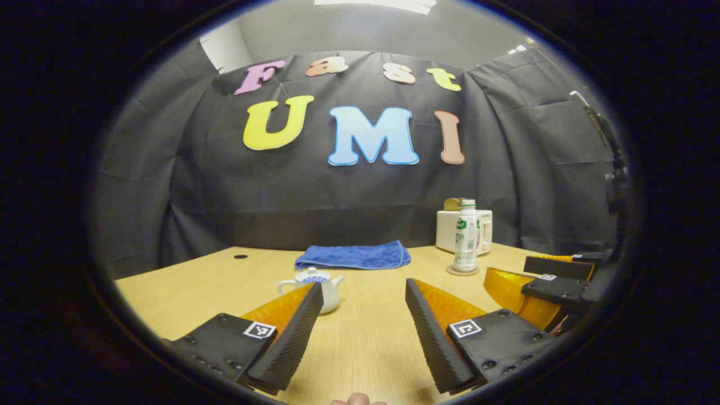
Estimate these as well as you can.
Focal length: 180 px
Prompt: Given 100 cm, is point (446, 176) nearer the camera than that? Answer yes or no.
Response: Yes.

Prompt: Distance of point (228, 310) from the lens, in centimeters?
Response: About 22.0 cm.

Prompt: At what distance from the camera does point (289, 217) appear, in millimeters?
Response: About 704 mm.

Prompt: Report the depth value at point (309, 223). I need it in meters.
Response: About 0.712 m.

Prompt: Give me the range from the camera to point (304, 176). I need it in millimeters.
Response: About 711 mm.

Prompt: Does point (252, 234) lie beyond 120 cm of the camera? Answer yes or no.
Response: No.

